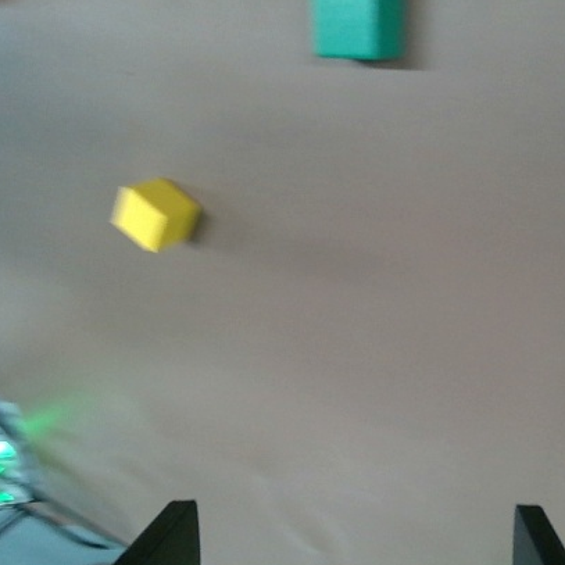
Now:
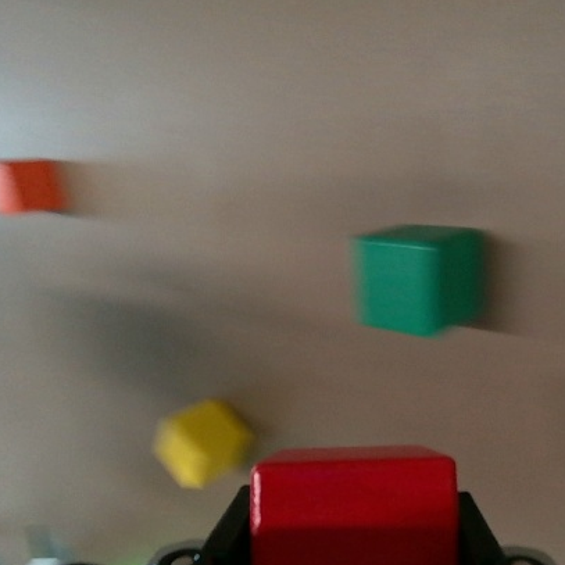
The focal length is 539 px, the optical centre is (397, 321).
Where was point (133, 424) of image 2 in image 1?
[69, 222]
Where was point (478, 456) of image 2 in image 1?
[400, 171]
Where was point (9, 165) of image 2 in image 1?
out of view
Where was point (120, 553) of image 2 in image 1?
[55, 366]
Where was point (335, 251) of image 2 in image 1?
[281, 10]
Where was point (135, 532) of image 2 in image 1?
[73, 338]
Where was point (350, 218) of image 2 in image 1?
out of view
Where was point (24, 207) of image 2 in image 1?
out of view
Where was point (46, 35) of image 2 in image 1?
out of view
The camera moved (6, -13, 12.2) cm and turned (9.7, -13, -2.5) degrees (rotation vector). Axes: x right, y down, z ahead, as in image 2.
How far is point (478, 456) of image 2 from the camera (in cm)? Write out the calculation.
Same point in image 1: (400, 171)
Lens distortion: small
Without the rotation = (400, 171) rotated by (-9.7, 13, 2.5) degrees = (527, 266)
Disparity in y = 266 - 456 = -190 px
Pixels from centre = 266 - 321 = -55 px
Depth = (focal length × move down - pixels from centre × move ahead) / disparity = (539 × (-13) - (-55) × 12.2) / (-190) = (-7007 - (-671)) / (-190) = -6336 / (-190) = 33.3 cm
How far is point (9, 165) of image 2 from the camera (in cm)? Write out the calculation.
Same point in image 1: out of view, so can't triangulate
Depth by eye ≈ 51.7 cm
